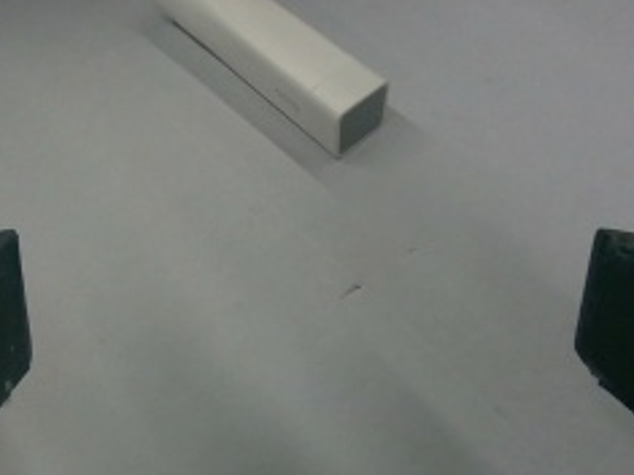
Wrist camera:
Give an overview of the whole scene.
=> A long white object with a square grey end lies on a plain, light grey surface, partly cut off by the top of the view. Two dark gripper fingers show at the left and right edges, and there are a few small dark marks on the surface.
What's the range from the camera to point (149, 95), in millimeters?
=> 186 mm
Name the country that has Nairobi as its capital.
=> Nairobi is the capital of Kenya.
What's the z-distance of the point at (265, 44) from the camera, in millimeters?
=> 165 mm
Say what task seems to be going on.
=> Possibly reaching to pick up the white object
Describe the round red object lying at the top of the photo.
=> The object at the top isn't round or red; it's a long, white, box-shaped item with a grey end.
